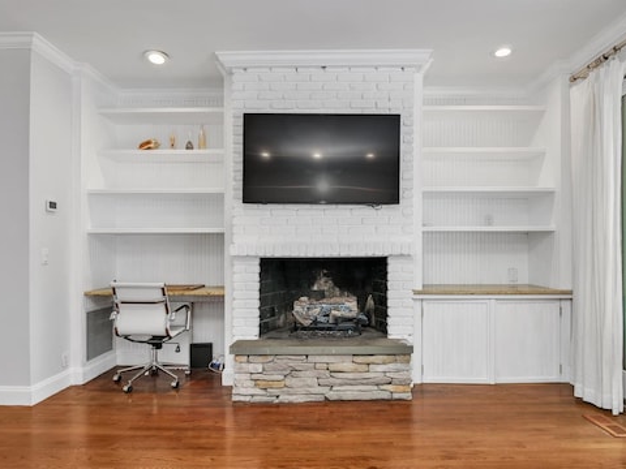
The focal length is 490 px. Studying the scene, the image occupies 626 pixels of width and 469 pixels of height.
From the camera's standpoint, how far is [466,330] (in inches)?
159

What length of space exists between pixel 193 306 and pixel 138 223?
96cm

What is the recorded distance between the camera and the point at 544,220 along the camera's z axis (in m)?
4.41

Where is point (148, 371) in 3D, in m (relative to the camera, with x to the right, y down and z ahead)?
(-1.45, 1.21, 4.25)

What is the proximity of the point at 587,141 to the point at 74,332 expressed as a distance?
4286mm

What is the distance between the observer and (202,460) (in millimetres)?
2602

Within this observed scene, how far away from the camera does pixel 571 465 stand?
261cm

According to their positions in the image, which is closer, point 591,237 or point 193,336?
point 591,237

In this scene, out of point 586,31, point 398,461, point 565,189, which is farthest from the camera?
point 565,189

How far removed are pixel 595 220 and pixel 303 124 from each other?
224 centimetres

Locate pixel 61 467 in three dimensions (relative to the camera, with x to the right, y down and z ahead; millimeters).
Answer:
(-1324, 1227, 2530)

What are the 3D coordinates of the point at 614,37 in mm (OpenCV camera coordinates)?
(2107, -1381, 3471)

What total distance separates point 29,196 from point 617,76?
4.19 m

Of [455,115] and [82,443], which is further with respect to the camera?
[455,115]

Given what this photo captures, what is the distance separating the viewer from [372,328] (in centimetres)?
415

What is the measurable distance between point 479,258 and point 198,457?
3.15 meters

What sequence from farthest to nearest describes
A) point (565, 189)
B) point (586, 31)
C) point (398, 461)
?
point (565, 189)
point (586, 31)
point (398, 461)

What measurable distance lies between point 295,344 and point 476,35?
2.60m

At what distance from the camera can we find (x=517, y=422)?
3.22m

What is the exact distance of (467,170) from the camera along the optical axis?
4703 millimetres

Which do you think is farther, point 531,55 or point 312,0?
point 531,55

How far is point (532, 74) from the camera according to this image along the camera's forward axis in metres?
4.38

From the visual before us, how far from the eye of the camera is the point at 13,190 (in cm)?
348
